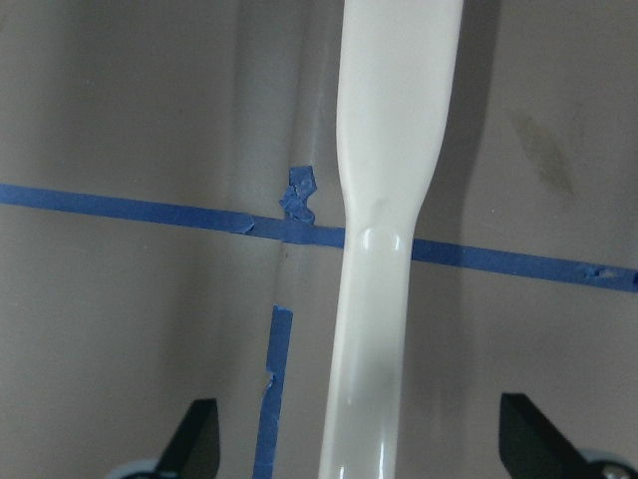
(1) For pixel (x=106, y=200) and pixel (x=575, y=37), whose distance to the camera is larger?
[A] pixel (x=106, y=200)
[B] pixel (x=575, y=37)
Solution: [A] pixel (x=106, y=200)
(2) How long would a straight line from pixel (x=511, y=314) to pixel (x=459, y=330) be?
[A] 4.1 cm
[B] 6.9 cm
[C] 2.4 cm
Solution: [C] 2.4 cm
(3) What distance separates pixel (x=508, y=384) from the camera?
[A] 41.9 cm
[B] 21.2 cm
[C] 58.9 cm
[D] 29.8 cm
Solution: [B] 21.2 cm
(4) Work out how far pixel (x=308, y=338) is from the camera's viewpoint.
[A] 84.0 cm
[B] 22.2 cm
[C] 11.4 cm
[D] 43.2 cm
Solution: [B] 22.2 cm
